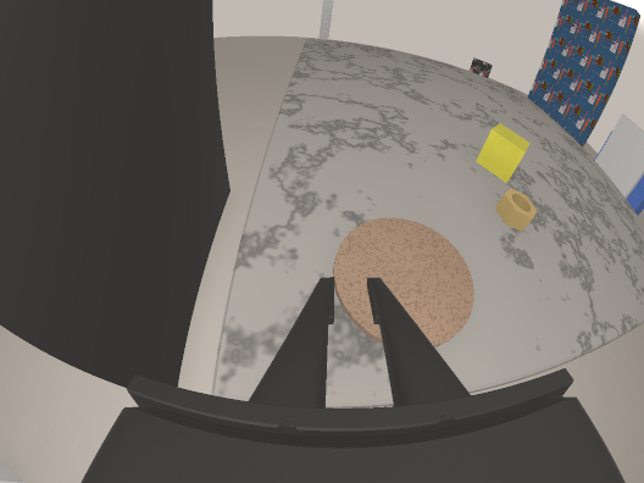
[request] depth check: the block seen at 503,151 vs the nut seen at 514,212, which is farther
a. the nut b. the block
[reply] b.
[request] depth check: the coaster seen at 407,273 vs the surface at 292,166, which is farther
a. the surface at 292,166 b. the coaster seen at 407,273
[reply] a.
[request] depth check: the surface at 253,268 vs the surface at 192,233, which is farther
a. the surface at 253,268 b. the surface at 192,233
[reply] b.
[request] depth check: the surface at 410,88 vs the surface at 306,265, which is farther
a. the surface at 410,88 b. the surface at 306,265
[reply] a.
[request] depth check: the surface at 182,170 vs the surface at 512,181, which is farther
a. the surface at 182,170 b. the surface at 512,181
[reply] a.
